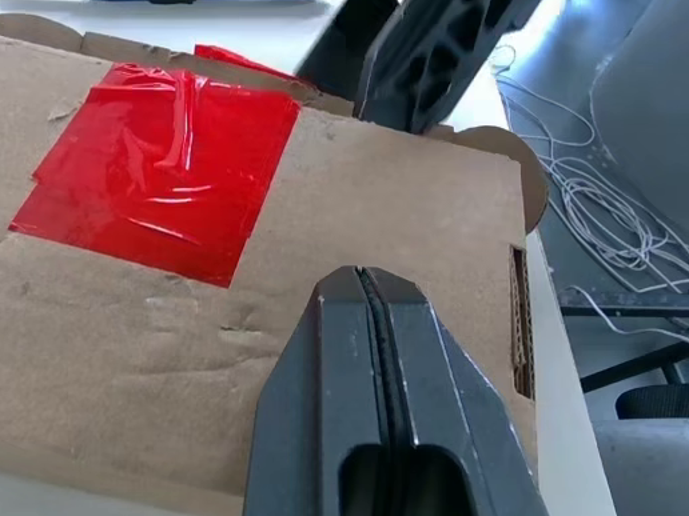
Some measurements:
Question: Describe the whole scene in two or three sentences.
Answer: A brown cardboard piece patched with glossy red tape lies on a white table, with a dark gripper reaching in from the bottom of the view. Another black object stands at the far edge of the cardboard. To the right, beyond the table edge, a loose coil of pale cable lies on a grey surface.

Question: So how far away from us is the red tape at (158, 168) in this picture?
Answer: 4.6 inches.

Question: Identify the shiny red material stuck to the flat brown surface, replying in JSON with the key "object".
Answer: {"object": "tape"}

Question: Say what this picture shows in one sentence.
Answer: A dark gripper is held over a piece of brown cardboard with red tape on it, on a white table.

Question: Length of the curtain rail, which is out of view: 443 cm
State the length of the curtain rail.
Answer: 443 cm

